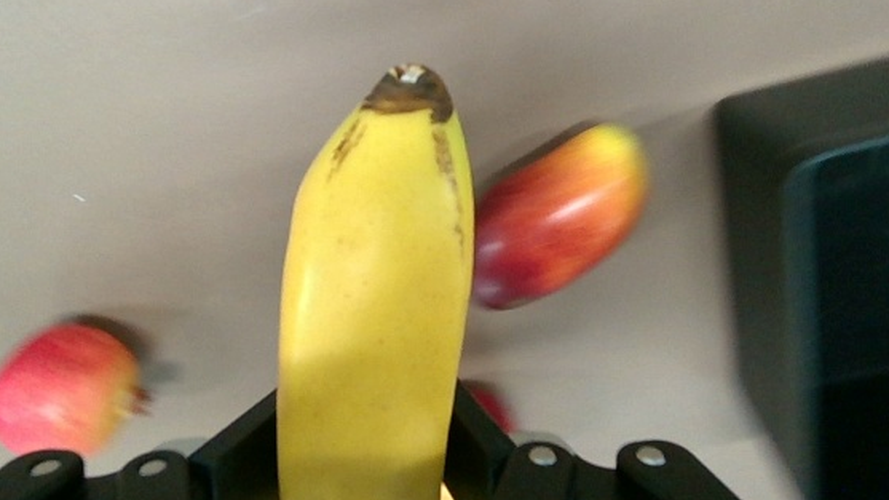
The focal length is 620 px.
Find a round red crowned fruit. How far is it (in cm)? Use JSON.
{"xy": [58, 387], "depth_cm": 34.6}
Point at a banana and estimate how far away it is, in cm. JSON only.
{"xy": [377, 288], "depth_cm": 10.4}
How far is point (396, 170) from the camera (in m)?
0.105
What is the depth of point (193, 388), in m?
0.417
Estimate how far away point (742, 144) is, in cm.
30.2
